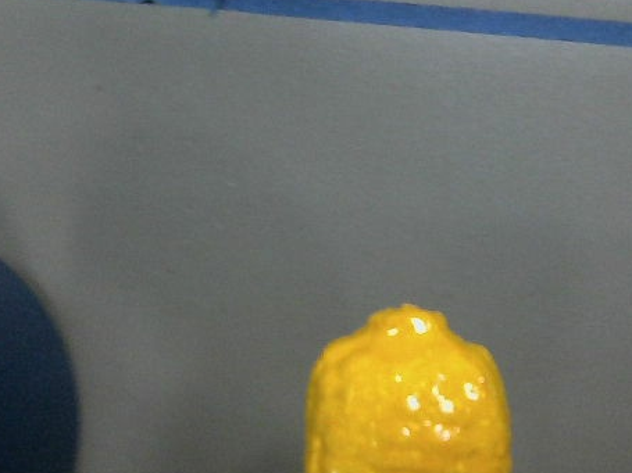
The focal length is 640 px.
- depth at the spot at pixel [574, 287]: 254 mm
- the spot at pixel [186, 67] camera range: 271 mm
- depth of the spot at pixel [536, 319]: 254 mm
